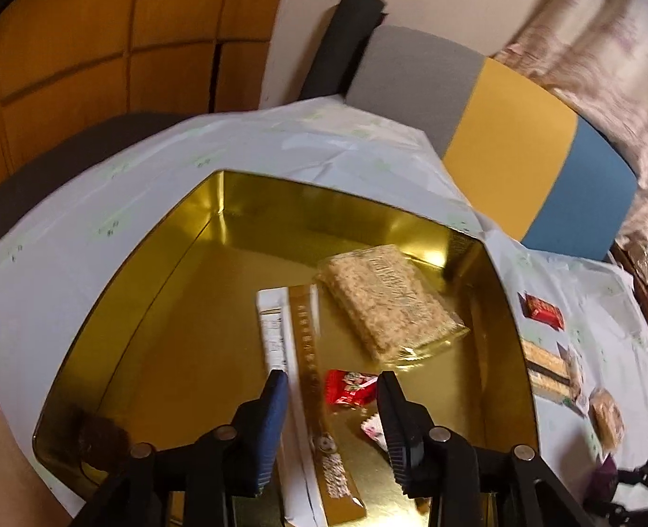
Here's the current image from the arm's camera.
Determine whether the surface at (x=524, y=95) or the surface at (x=214, y=398) is closer to the camera.
Answer:
the surface at (x=214, y=398)
Give the pixel coordinates of the gold tin. Not visible? Then just say NOT_FOUND.
Answer:
(x=145, y=302)
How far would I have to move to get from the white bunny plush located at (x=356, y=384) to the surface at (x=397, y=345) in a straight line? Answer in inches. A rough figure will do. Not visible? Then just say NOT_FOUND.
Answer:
NOT_FOUND
